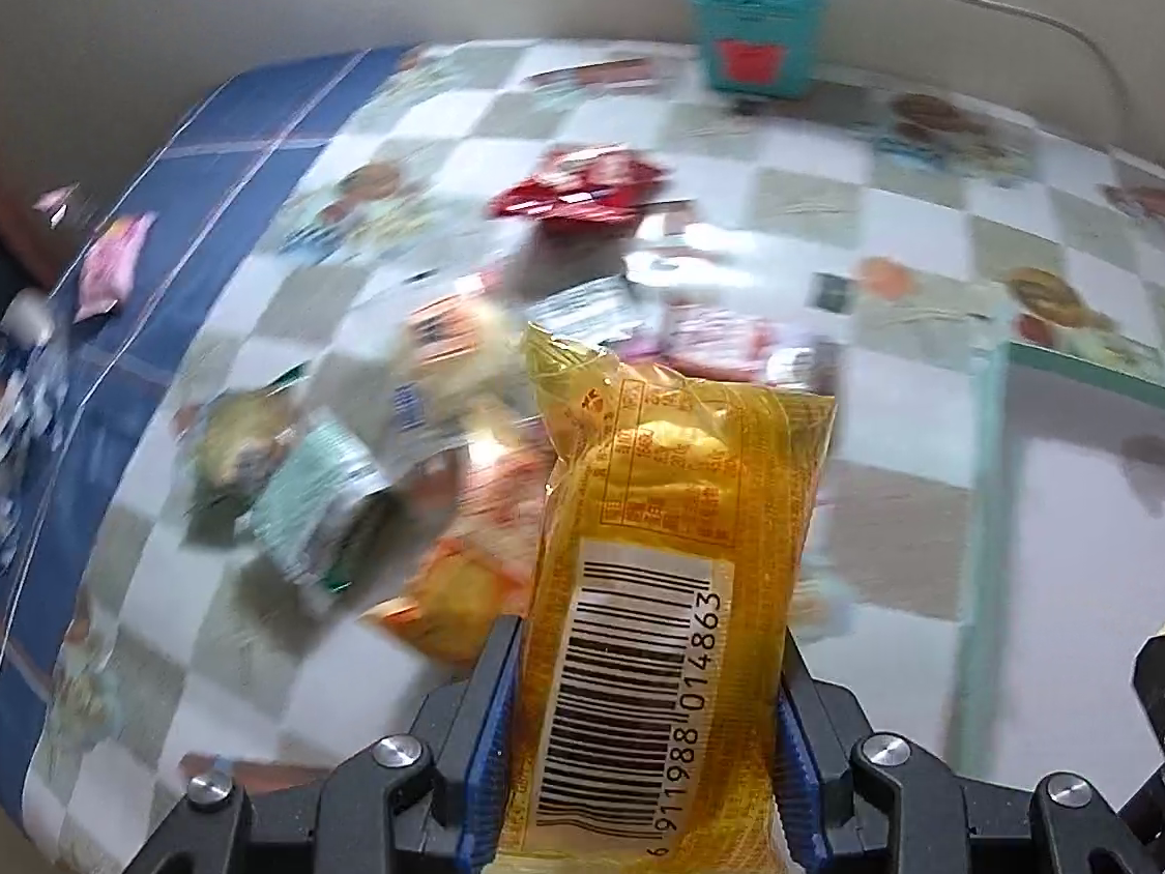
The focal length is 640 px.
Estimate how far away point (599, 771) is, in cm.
8.5
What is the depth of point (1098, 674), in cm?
21.0
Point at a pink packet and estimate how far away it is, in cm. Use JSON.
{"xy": [109, 260], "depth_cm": 34.0}
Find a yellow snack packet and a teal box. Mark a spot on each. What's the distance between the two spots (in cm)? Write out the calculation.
Yellow snack packet: pixel (678, 502), depth ≈ 9.2 cm
Teal box: pixel (759, 26), depth ≈ 32.1 cm
Offset across the image ≈ 29.0 cm
Depth offset = 32.1 - 9.2 = 22.9 cm
Straight-line distance = √(offset across the image² + depth offset²) = √(29.0² + 22.9²) = 37.0 cm
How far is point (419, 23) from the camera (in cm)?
43.7
